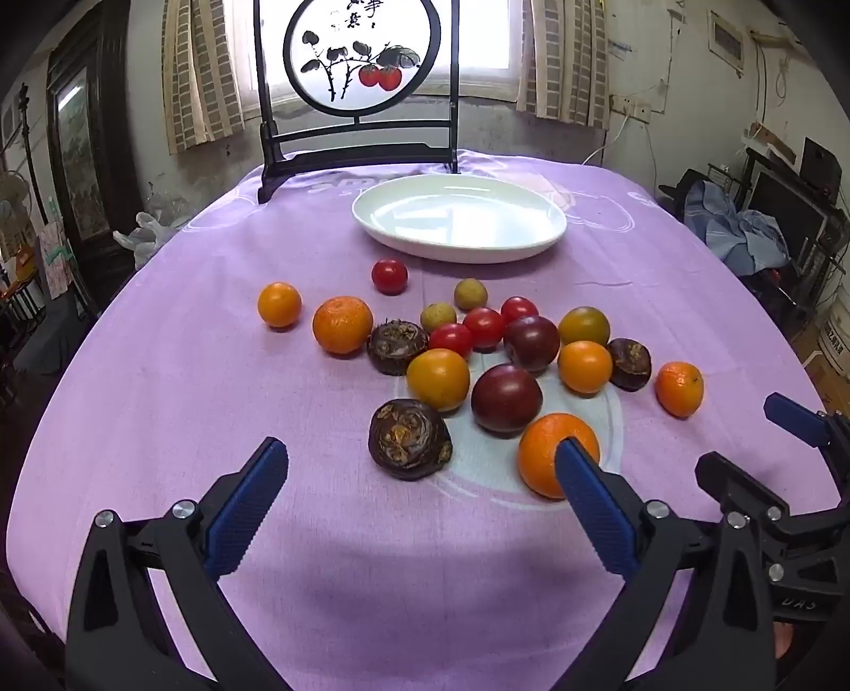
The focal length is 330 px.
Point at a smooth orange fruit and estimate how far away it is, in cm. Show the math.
Pixel: (343, 320)
Opposite edges: (315, 338), (370, 310)
Apparent size = sqrt((370 - 315)^2 + (338 - 310)^2) = 62 px
True size: about 4.3 cm
Depth = focal length * true size / apparent size = 330 * 4.3 / 62 = 22.9 cm
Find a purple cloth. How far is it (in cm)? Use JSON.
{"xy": [370, 581], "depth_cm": 12.8}
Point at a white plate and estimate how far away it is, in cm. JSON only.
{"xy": [465, 219], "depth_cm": 38.3}
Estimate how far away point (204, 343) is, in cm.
24.0
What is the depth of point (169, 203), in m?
1.061
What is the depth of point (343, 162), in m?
0.518
